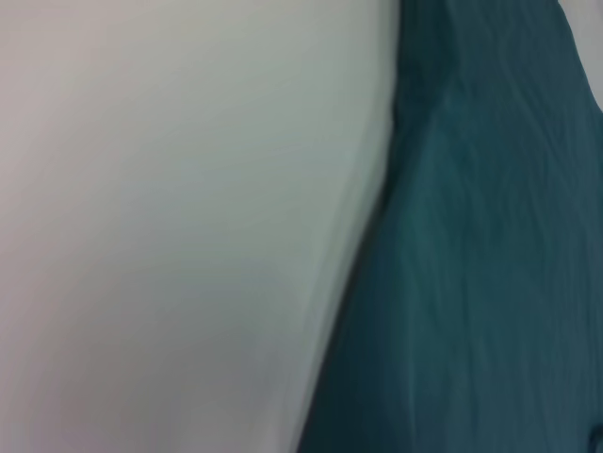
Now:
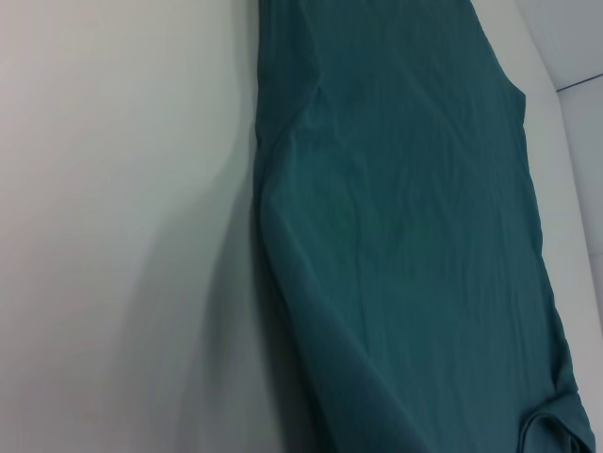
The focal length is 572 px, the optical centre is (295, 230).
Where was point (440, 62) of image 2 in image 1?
[541, 77]
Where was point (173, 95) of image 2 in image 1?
[337, 66]
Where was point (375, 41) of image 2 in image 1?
[489, 46]
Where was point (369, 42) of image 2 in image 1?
[485, 47]
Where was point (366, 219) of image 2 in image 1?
[475, 209]
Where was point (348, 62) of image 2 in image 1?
[467, 62]
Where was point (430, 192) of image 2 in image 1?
[527, 197]
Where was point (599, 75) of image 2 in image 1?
out of view
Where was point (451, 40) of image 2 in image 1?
[551, 58]
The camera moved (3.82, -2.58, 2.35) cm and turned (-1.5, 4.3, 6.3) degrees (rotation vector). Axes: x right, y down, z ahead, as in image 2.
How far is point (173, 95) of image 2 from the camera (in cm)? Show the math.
In image 1: (337, 66)
Lens distortion: small
Corrected for the turn = (337, 66) rotated by (1.5, -4.3, -6.3) degrees = (275, 49)
Shift in x = 275 − 173 = 102 px
Pixels from centre = 275 − 295 = -20 px
Depth = (focal length × move right − pixels from centre × move ahead) / shift = (572 × 3.82 − (-20) × 2.35) / 102 = (2185.04 − (-47)) / 102 = 2232.04 / 102 = 21.9 cm
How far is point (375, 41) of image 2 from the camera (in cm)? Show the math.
In image 1: (489, 46)
Lens distortion: small
Corrected for the turn = (489, 46) rotated by (1.5, -4.3, -6.3) degrees = (422, 16)
Shift in x = 422 − 375 = 47 px
Pixels from centre = 422 − 295 = 127 px
Depth = (focal length × move right − pixels from centre × move ahead) / shift = (572 × 3.82 − 127 × 2.35) / 47 = (2185.04 − 298.45) / 47 = 1886.59 / 47 = 40.1 cm
